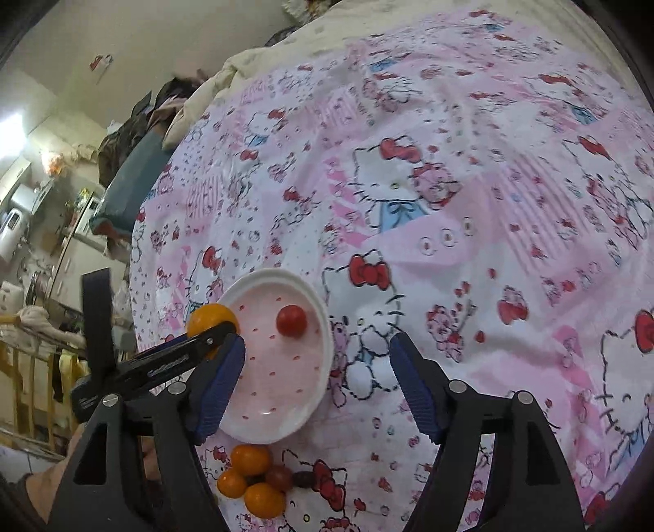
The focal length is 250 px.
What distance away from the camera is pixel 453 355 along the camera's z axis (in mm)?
183

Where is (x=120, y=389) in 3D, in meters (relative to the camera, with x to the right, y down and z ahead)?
(-0.135, 0.080, 0.119)

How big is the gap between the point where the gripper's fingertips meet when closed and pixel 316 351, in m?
0.117

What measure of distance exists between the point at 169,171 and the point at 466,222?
2.017ft

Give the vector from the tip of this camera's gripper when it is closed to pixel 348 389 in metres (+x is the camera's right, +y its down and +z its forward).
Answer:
(0.026, 0.065, 0.073)

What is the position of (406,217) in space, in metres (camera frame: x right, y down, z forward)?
(0.088, -0.054, 0.235)

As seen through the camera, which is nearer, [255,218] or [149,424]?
[149,424]

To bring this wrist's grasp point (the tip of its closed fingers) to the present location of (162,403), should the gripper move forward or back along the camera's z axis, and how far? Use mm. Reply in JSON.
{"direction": "back", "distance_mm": 66}

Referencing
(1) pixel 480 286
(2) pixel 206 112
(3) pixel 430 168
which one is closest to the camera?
(1) pixel 480 286

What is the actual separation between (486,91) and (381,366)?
1.226 feet

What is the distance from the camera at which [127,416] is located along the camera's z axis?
57 mm

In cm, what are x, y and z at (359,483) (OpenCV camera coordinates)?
(3.6, 17.8, 15.5)

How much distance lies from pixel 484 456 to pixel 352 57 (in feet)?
1.921

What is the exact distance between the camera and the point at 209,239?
1.365ft

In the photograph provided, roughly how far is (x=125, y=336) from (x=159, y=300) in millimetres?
1663

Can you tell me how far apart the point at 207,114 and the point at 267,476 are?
83.8cm

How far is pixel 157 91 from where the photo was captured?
3.079ft

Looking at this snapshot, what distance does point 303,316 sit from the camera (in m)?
0.250

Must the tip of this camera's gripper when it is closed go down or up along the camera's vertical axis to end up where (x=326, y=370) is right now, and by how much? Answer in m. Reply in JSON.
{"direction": "down", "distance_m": 0.048}

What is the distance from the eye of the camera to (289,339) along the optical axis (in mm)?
269

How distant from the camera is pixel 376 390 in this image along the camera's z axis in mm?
192

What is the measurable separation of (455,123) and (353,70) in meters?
0.251

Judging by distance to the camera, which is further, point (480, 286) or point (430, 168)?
point (430, 168)

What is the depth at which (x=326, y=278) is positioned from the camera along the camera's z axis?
260mm

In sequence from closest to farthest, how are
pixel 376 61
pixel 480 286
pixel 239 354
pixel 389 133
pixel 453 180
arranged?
pixel 239 354
pixel 480 286
pixel 453 180
pixel 389 133
pixel 376 61

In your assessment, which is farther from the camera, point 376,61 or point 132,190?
point 132,190

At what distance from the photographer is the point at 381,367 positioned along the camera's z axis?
20.1 cm
